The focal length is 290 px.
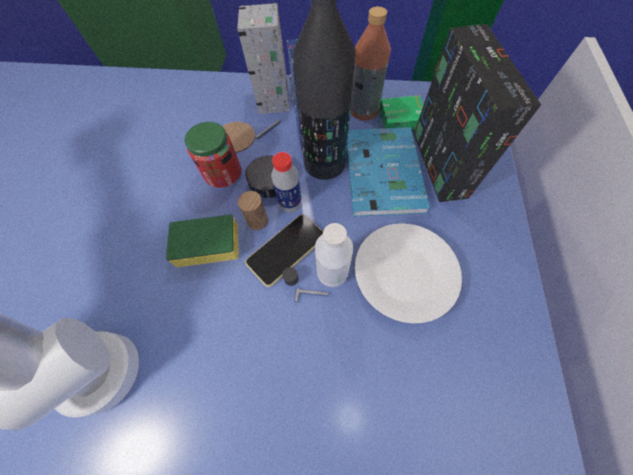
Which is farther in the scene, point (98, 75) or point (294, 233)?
point (98, 75)

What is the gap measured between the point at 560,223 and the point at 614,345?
0.836 ft

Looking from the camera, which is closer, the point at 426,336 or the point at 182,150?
the point at 426,336

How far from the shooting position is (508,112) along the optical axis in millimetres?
382

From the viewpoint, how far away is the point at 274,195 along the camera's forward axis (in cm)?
57.8

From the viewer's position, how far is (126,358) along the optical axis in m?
0.43

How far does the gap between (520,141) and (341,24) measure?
68.1 centimetres

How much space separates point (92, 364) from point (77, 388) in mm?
29

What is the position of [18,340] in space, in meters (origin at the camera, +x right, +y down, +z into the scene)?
(-0.317, 0.109, 0.313)

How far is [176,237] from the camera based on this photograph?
509 mm

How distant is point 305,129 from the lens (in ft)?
1.64

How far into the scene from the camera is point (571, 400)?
1.847 feet

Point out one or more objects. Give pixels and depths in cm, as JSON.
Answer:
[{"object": "coaster", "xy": [240, 134], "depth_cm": 65.7}, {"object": "box", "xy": [264, 56], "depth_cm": 57.0}, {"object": "bottle", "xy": [370, 67], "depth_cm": 55.8}, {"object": "cylinder", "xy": [253, 210], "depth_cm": 49.2}]

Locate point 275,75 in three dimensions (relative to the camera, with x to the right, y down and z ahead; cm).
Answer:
(-8.4, -33.4, 60.6)

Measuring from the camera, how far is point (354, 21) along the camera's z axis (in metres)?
2.21

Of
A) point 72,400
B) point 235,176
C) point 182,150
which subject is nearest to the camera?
point 72,400

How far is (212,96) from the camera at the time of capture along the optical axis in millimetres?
722

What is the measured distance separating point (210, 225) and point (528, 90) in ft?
1.69
